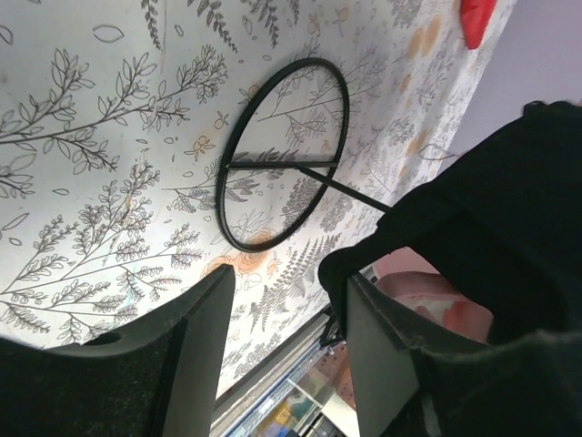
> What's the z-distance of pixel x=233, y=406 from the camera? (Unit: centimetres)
40.0 cm
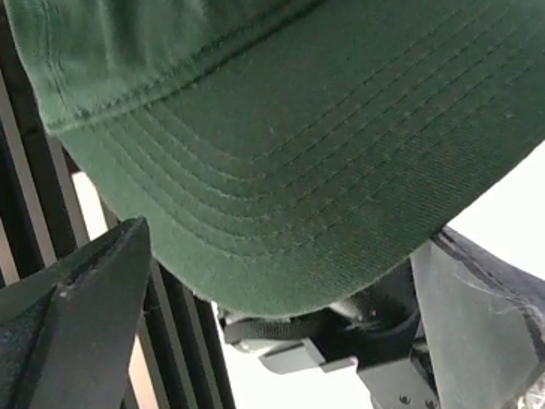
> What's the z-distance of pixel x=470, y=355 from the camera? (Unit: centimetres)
9.2 cm
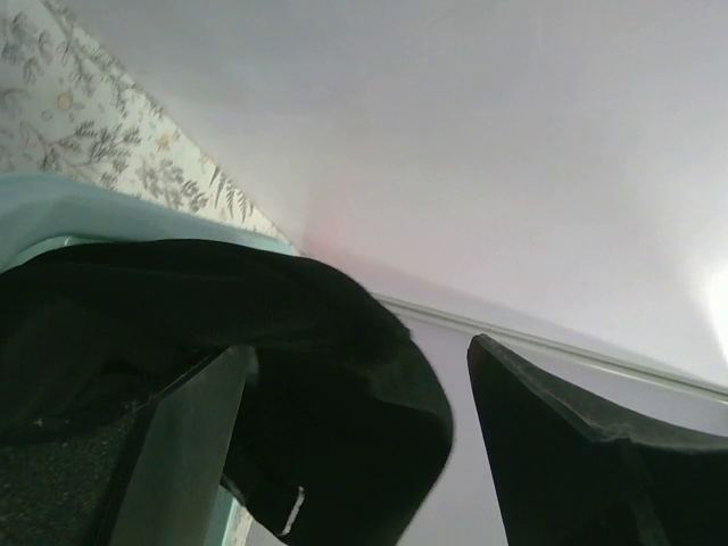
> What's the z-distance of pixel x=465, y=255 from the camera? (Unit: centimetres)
48.7 cm
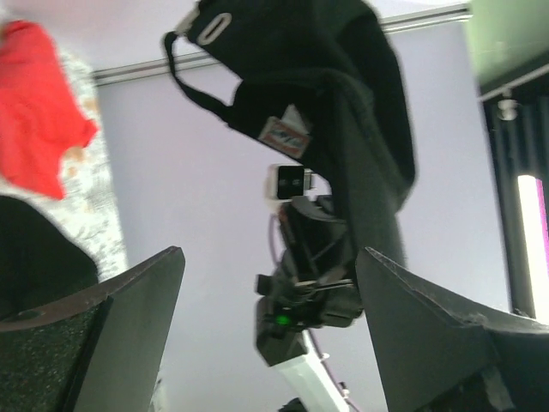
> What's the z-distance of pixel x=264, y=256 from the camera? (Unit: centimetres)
87.1 cm
